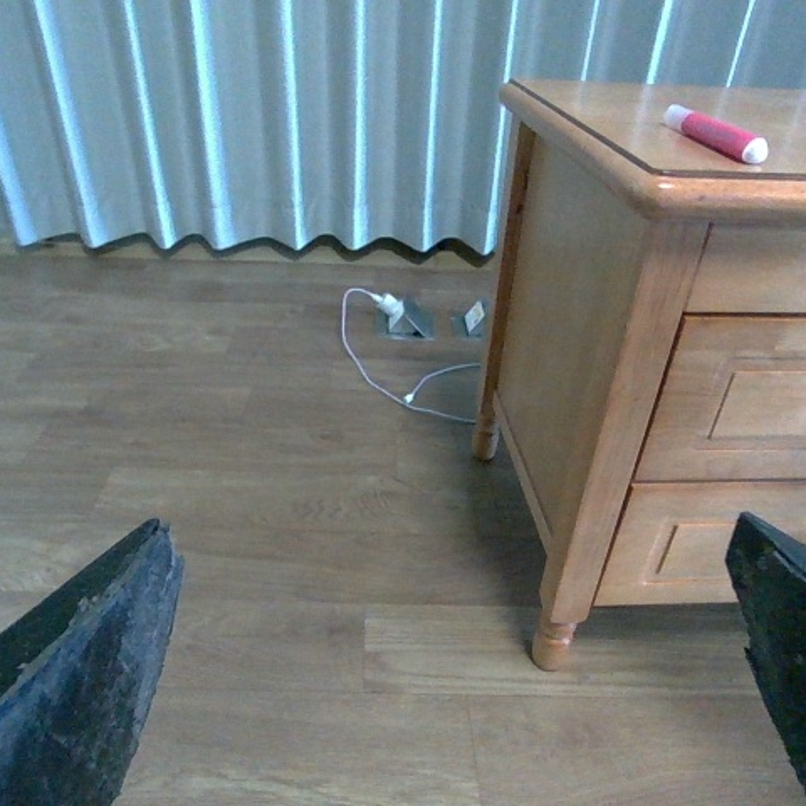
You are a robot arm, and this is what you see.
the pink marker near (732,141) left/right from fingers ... right by 216 mm
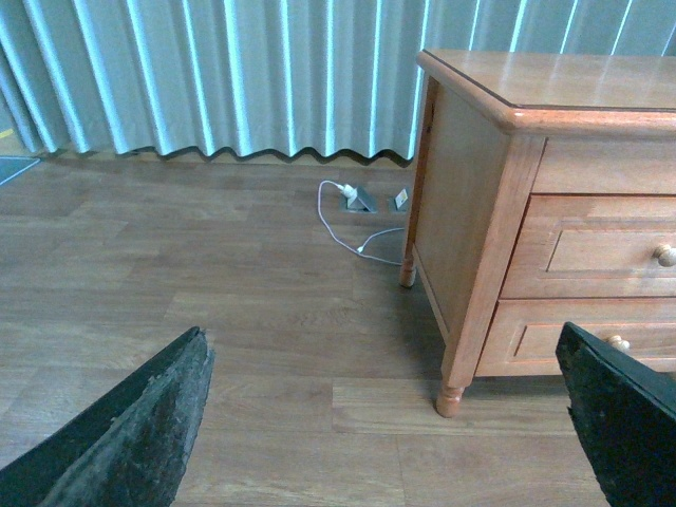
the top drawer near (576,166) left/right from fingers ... right by 239 mm
